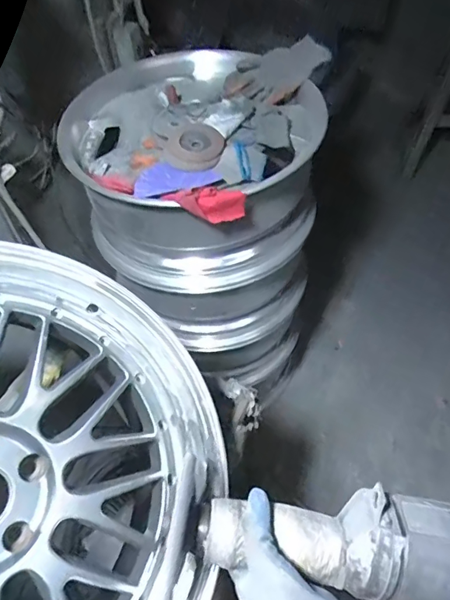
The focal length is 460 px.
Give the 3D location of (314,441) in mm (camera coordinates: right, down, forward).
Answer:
(262, 413, 1333)

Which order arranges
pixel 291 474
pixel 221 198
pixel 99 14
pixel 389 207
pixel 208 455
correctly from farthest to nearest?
1. pixel 389 207
2. pixel 291 474
3. pixel 99 14
4. pixel 221 198
5. pixel 208 455

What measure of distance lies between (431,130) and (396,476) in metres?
1.18

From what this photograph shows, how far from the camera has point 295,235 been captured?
949 mm

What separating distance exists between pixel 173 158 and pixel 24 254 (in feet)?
1.19

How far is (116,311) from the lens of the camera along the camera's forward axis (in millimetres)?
554

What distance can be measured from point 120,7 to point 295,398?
3.693 ft

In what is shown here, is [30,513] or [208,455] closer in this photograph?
[30,513]

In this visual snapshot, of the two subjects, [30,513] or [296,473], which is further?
[296,473]

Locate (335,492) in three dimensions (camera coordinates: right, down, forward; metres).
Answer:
(0.309, 0.539, 1.275)

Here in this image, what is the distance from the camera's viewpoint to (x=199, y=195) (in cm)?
71.1

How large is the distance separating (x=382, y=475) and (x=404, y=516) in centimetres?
92.9

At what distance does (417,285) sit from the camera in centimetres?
191.7

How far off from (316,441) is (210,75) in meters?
1.01

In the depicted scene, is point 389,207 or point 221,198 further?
point 389,207

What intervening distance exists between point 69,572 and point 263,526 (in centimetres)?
20.7

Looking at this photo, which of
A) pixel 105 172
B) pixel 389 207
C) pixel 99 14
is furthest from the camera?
pixel 389 207

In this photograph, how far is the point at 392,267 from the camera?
190.6cm

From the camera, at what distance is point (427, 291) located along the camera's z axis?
6.290ft

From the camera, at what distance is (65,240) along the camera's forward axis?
1114mm

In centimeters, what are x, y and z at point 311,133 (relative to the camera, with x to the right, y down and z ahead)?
(15.9, -30.8, 83.9)

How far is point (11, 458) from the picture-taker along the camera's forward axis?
1.617ft

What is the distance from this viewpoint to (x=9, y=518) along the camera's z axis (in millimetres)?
472
